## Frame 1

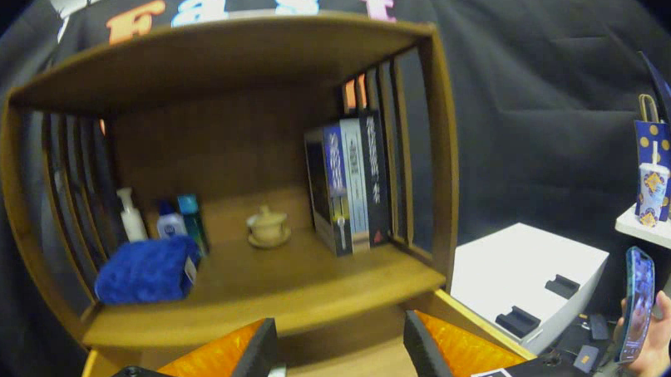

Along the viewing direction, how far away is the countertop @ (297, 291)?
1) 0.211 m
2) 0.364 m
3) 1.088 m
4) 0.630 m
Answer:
2
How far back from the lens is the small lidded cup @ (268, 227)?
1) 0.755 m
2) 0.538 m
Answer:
2
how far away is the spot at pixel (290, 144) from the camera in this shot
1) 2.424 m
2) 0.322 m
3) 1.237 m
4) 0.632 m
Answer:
4
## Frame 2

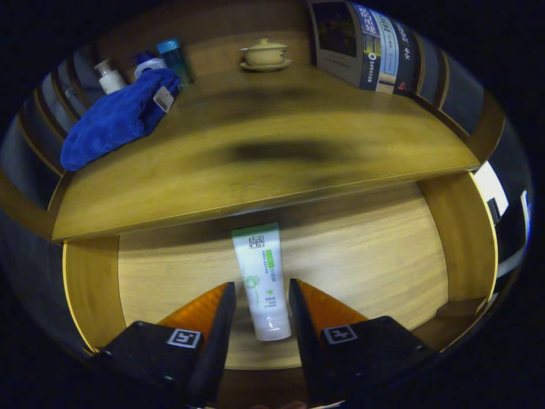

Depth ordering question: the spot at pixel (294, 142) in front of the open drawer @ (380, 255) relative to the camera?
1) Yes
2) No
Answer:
1
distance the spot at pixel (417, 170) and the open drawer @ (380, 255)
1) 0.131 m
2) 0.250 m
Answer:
1
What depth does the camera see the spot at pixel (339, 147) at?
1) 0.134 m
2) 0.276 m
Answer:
1
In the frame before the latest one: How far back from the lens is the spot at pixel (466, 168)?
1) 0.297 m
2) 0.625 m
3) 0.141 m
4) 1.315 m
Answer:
4
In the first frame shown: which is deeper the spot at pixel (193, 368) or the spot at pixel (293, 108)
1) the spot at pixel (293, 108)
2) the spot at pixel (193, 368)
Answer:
1
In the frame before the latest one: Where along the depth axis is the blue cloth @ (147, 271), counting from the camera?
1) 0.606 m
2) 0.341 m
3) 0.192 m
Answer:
2
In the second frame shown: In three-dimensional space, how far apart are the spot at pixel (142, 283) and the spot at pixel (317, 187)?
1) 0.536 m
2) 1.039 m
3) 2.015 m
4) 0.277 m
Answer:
4
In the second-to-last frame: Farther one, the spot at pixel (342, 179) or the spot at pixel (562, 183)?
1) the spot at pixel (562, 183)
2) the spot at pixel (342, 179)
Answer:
1
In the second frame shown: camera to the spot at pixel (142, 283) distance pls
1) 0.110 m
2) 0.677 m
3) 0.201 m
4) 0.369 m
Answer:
3
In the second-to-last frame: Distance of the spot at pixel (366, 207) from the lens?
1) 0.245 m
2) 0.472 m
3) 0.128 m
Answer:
2
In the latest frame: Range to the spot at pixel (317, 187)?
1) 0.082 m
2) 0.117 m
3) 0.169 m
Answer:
2
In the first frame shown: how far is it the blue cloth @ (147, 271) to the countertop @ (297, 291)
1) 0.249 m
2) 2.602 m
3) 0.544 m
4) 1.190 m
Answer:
1
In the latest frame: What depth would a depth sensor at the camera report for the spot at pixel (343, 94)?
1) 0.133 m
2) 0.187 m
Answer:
2
